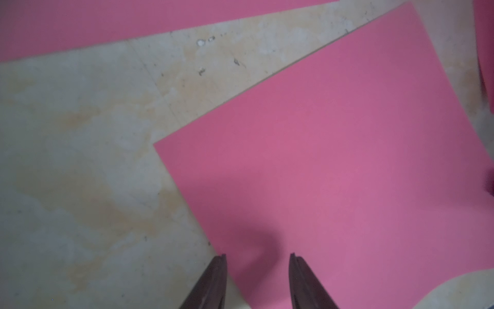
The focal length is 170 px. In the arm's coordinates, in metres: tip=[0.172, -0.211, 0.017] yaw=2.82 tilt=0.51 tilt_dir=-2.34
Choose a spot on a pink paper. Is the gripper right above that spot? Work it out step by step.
Pink paper: pixel (337, 168)
Where the gripper would land: (248, 252)
Offset right in the image ≈ 0.059 m
Offset up in the image ≈ 0.046 m
Image right, in the arm's axes = (cos(yaw), sin(yaw)) = (cos(2.82), sin(2.82)) = (-0.949, 0.316)
Image up, in the arm's axes = (-sin(yaw), cos(yaw)) = (-0.316, -0.949)
Move = offset right × image right + offset up × image up = 0.059 × (-0.949, 0.316) + 0.046 × (-0.316, -0.949) = (-0.071, -0.025) m
Target = tip + move = (0.172, -0.211) + (-0.071, -0.025) = (0.101, -0.236) m
Distance to move = √((-0.071)² + (-0.025)²) = 0.075 m
Lined up (within 0.02 m)? 0.075 ≥ 0.02, so no
